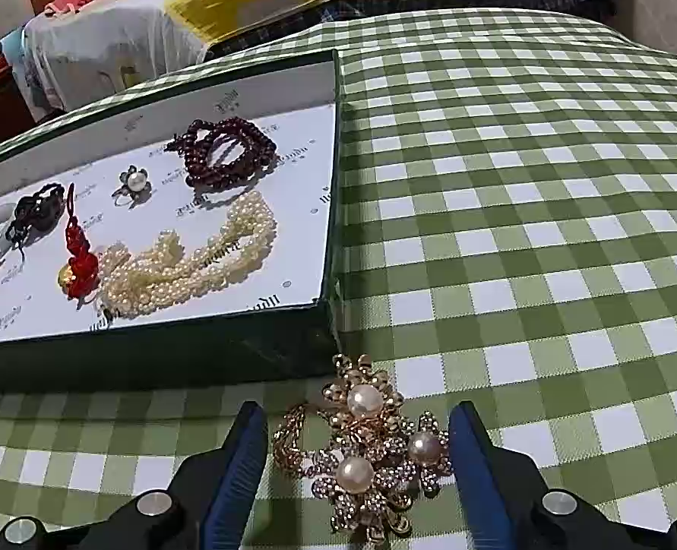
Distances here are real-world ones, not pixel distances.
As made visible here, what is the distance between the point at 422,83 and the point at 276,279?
19.0 cm

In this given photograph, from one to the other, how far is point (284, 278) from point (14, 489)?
139mm

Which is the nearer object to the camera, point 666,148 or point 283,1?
point 666,148

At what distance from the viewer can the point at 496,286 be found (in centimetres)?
16.0

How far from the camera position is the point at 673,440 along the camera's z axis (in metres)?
0.106

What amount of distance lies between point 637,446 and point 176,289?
0.576 ft

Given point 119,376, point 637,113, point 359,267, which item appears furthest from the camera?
point 637,113

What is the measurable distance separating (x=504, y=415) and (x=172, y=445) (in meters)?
0.105

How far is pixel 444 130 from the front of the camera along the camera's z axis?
0.245m

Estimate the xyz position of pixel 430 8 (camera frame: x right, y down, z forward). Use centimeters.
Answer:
(15.7, -47.6, 72.7)

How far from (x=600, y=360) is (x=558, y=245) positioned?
55 mm

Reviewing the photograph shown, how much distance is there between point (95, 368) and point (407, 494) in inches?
4.39

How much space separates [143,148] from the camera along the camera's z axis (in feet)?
0.996

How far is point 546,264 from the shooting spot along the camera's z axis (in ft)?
0.535

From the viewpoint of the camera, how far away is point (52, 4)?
161.6 centimetres

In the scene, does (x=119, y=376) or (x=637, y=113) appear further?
(x=637, y=113)

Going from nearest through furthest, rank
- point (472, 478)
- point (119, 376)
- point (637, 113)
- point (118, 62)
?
1. point (472, 478)
2. point (119, 376)
3. point (637, 113)
4. point (118, 62)

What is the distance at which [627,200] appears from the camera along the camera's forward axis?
0.180 m

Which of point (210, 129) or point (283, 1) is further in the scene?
point (283, 1)

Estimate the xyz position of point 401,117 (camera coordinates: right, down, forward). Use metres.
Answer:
(0.036, -0.093, 0.263)

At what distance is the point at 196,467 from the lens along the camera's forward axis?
88 mm

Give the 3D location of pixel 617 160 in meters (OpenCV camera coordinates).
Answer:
(0.140, -0.060, 0.202)

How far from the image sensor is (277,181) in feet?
0.762
